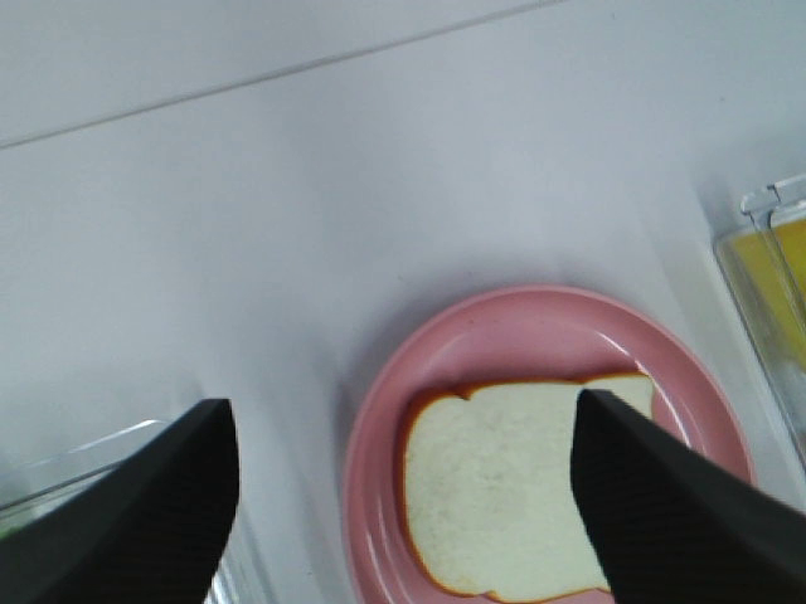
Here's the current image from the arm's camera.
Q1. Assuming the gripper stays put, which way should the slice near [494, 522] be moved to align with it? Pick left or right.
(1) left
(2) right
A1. 1

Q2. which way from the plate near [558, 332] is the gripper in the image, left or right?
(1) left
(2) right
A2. 1

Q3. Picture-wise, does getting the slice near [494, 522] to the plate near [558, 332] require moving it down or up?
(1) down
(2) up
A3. 2

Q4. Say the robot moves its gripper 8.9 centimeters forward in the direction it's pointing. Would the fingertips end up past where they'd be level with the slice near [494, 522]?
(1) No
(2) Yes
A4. 1

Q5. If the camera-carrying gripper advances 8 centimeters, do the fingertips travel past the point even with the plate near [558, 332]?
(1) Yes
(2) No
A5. 2

